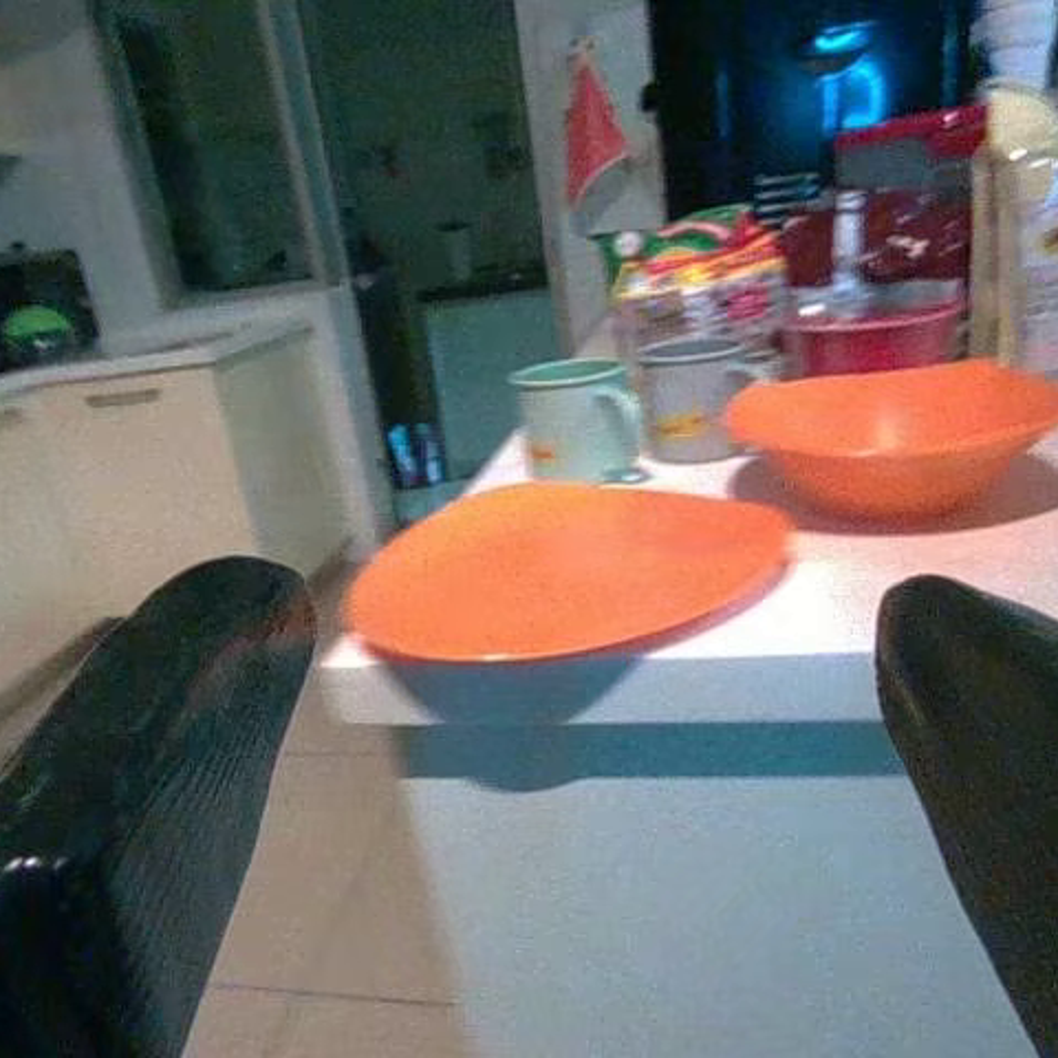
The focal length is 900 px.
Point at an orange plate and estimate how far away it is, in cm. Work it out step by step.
Pixel: (560, 569)
Edge pixels: (360, 571), (787, 571)
Size in the image = 787 − 360 = 427 px
Actual size ≈ 22.8 cm
Distance from the camera = focal length × actual size / size in the image = 900 × 22.8 / 427 = 48.1 cm
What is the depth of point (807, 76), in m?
0.815
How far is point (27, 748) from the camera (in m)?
0.064
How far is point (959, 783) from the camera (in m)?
0.084
